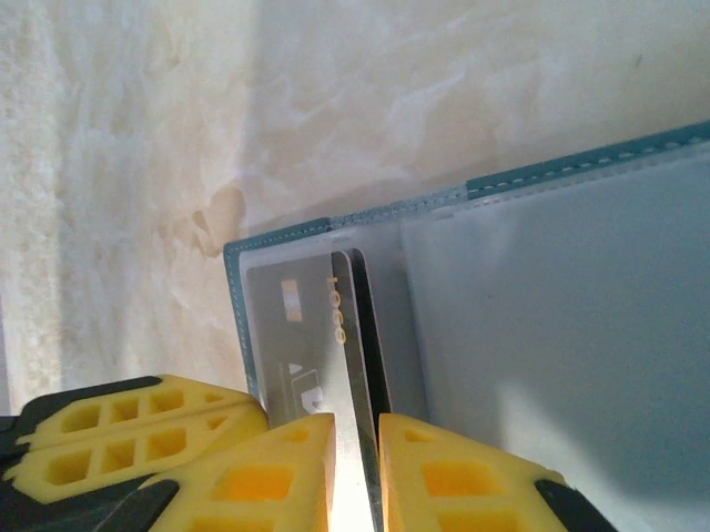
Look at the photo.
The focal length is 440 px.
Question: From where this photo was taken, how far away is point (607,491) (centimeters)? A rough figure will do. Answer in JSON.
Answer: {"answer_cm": 8}

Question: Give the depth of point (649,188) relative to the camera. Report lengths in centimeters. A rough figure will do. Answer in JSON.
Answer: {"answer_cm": 8}

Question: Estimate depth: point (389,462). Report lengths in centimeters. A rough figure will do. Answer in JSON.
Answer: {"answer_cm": 7}

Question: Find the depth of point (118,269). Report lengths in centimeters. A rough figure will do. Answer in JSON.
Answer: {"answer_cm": 25}

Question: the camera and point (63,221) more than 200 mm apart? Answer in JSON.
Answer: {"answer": true}

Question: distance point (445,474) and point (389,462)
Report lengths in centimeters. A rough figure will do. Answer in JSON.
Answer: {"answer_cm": 1}

